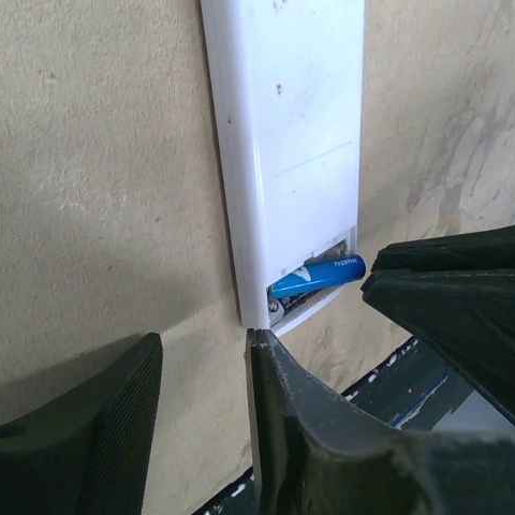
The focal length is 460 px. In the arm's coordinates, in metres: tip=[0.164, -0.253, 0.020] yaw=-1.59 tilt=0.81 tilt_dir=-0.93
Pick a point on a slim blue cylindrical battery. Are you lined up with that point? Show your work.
Slim blue cylindrical battery: at (317, 276)
Where the gripper would land if lowered vertically: (183, 320)
Offset right in the image ~ 0.048 m
Offset up in the image ~ 0.009 m
Image right, in the arm's axes = (cos(yaw), sin(yaw)) = (cos(-1.59), sin(-1.59)) = (-0.019, -1.000)
Image up, in the arm's axes = (-sin(yaw), cos(yaw)) = (1.000, -0.019)
Move = offset right * image right + offset up * image up = 0.048 * (-0.019, -1.000) + 0.009 * (1.000, -0.019) = (0.008, -0.048) m
New position = tip + move = (0.164, -0.253) + (0.008, -0.048) = (0.172, -0.301) m
Length of the move = sqrt(0.008**2 + (-0.048)**2) = 0.049 m
Lined up (within 0.02 m)? 0.049 >= 0.02, so no
